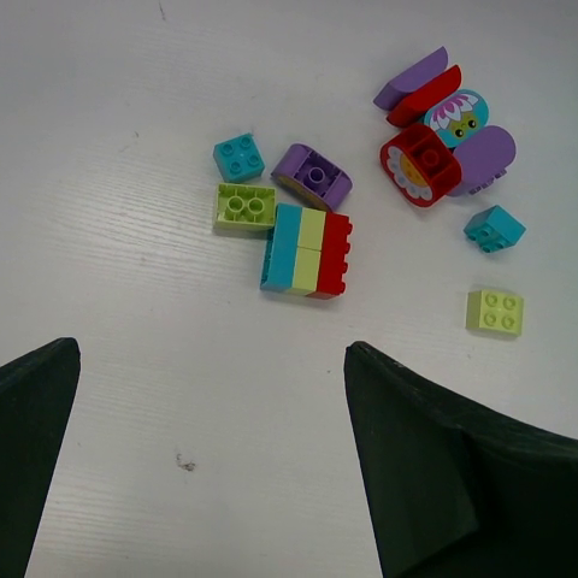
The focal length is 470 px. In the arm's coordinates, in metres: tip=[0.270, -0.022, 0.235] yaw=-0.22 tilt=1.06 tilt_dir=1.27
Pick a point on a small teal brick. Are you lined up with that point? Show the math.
Small teal brick: pixel (236, 155)
Where the gripper would land if lowered vertically: (179, 366)
Offset right in the picture: about 0.041 m
Offset up in the picture: about 0.165 m
Picture right, in the arm's axes = (cos(yaw), sin(yaw)) = (cos(-0.22), sin(-0.22)) = (0.976, -0.218)
Picture up, in the arm's axes = (-sin(yaw), cos(yaw)) = (0.218, 0.976)
Move = offset right * picture right + offset up * picture up = 0.041 * (0.976, -0.218) + 0.165 * (0.218, 0.976) = (0.076, 0.152) m
Target = tip + move = (0.270, -0.022) + (0.076, 0.152) = (0.346, 0.130) m
Length of the move = sqrt(0.076^2 + 0.152^2) = 0.170 m
Lined up (within 0.02 m)? 0.170 >= 0.02, so no
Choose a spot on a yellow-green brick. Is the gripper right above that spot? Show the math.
Yellow-green brick: pixel (496, 312)
Where the gripper would land if lowered vertically: (179, 366)
Offset right in the picture: about 0.256 m
Offset up in the picture: about 0.044 m
Picture right, in the arm's axes = (cos(yaw), sin(yaw)) = (cos(-0.22), sin(-0.22)) = (0.976, -0.218)
Picture up, in the arm's axes = (-sin(yaw), cos(yaw)) = (0.218, 0.976)
Move = offset right * picture right + offset up * picture up = 0.256 * (0.976, -0.218) + 0.044 * (0.218, 0.976) = (0.259, -0.013) m
Target = tip + move = (0.270, -0.022) + (0.259, -0.013) = (0.529, -0.035) m
Length of the move = sqrt(0.259^2 + (-0.013)^2) = 0.259 m
Lined up (within 0.02 m)? 0.259 >= 0.02, so no
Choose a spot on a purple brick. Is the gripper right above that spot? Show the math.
Purple brick: pixel (304, 171)
Where the gripper would land if lowered vertically: (179, 366)
Offset right in the picture: about 0.098 m
Offset up in the picture: about 0.158 m
Picture right, in the arm's axes = (cos(yaw), sin(yaw)) = (cos(-0.22), sin(-0.22)) = (0.976, -0.218)
Picture up, in the arm's axes = (-sin(yaw), cos(yaw)) = (0.218, 0.976)
Move = offset right * picture right + offset up * picture up = 0.098 * (0.976, -0.218) + 0.158 * (0.218, 0.976) = (0.130, 0.133) m
Target = tip + move = (0.270, -0.022) + (0.130, 0.133) = (0.400, 0.111) m
Length of the move = sqrt(0.130^2 + 0.133^2) = 0.186 m
Lined up (within 0.02 m)? 0.186 >= 0.02, so no
